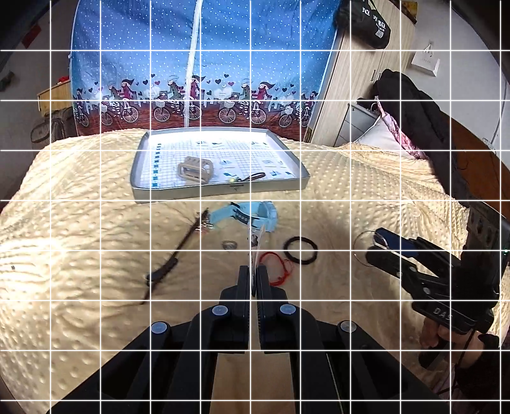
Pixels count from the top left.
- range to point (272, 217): 12.0 inches.
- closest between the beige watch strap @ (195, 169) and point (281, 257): Point (281, 257).
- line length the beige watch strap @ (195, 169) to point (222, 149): 6.9 inches.
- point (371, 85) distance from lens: 37.4 inches.
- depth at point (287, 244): 11.4 inches.
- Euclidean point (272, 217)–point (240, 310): 9.2 inches.
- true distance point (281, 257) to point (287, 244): 1.1 inches.
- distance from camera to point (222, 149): 18.2 inches.
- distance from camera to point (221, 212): 12.0 inches.
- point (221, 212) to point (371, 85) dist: 57.8 inches.
